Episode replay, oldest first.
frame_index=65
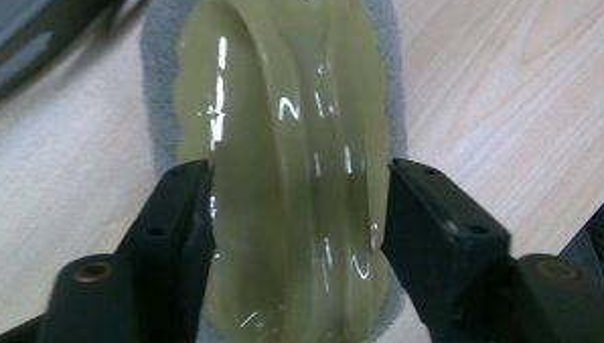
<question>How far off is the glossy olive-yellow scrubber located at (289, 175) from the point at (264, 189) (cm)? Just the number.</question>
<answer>0.7</answer>
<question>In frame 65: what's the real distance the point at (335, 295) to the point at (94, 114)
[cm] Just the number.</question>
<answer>9.5</answer>
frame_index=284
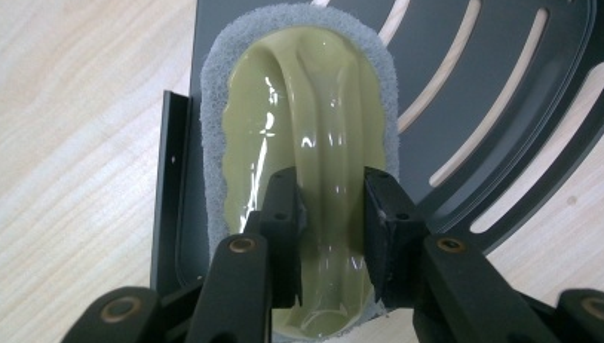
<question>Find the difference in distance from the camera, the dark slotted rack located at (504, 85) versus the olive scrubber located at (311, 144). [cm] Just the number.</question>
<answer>9.7</answer>
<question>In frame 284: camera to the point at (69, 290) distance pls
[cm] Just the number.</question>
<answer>18.9</answer>
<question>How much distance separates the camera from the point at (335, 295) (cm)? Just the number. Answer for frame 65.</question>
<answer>10.2</answer>
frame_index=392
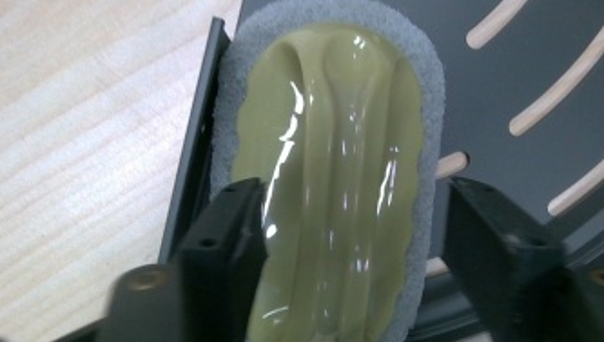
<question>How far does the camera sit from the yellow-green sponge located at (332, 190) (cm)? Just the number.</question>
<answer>9.8</answer>
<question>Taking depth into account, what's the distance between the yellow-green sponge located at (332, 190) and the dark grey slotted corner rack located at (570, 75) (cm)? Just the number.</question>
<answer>12.9</answer>
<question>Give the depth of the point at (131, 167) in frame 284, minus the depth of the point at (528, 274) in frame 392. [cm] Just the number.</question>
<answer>11.3</answer>
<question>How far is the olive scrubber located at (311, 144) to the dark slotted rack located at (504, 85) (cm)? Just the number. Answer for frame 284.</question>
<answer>15.7</answer>
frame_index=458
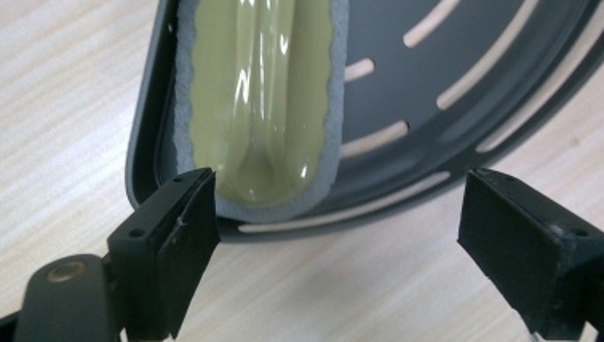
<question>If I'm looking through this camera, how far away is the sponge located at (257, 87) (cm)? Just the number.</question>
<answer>14.4</answer>
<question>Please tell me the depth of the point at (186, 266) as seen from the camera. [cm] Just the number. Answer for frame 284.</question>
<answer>19.2</answer>
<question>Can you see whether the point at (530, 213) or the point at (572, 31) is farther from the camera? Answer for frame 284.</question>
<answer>point at (572, 31)</answer>
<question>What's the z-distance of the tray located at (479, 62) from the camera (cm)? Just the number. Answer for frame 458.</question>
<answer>20.0</answer>
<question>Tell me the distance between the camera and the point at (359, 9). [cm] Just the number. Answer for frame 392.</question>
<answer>10.9</answer>
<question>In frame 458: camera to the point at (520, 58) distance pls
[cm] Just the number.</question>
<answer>20.2</answer>
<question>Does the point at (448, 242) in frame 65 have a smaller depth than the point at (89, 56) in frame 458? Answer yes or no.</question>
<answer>yes</answer>
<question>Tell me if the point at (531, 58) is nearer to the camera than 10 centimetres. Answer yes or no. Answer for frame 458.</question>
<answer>no</answer>
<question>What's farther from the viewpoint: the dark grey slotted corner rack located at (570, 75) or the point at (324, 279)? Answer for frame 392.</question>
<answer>dark grey slotted corner rack located at (570, 75)</answer>
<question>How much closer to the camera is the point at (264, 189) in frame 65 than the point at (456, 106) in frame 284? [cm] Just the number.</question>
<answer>9.2</answer>
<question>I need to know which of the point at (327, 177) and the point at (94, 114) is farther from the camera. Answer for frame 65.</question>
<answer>point at (94, 114)</answer>
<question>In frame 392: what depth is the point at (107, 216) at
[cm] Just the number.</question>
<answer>16.0</answer>
